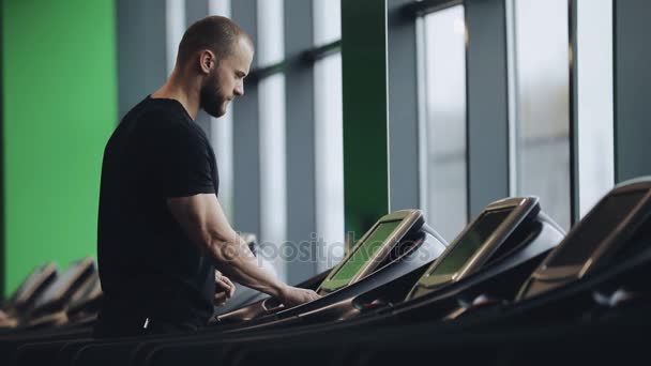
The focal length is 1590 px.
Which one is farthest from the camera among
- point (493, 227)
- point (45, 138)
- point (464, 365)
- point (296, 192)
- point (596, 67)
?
point (45, 138)

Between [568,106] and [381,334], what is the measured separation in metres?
4.61

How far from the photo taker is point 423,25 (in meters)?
8.68

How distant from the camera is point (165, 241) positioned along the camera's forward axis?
11.9ft

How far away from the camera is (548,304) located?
2.14 meters

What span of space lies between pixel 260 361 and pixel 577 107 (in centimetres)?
436

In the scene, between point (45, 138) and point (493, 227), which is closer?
point (493, 227)

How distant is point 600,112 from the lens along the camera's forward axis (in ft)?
21.6

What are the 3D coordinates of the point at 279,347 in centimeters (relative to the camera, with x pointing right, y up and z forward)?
(-7, -25, 241)

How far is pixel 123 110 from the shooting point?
1402 cm

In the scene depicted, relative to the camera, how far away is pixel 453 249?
11.5 ft

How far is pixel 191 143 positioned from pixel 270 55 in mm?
7911

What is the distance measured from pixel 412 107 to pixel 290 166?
7.91 ft

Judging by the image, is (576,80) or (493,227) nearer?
(493,227)

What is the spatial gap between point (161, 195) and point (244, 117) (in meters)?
8.26

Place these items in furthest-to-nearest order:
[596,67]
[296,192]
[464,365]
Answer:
[296,192]
[596,67]
[464,365]

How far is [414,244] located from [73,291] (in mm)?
5348

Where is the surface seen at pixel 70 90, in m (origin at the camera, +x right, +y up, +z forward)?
(-2.21, 0.80, 13.82)

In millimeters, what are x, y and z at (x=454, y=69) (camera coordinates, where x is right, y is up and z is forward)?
(682, 603, 8430)

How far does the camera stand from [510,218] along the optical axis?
3.34 metres

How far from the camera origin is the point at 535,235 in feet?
10.8

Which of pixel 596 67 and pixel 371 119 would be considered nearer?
pixel 596 67

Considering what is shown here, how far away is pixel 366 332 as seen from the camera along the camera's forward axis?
2515mm
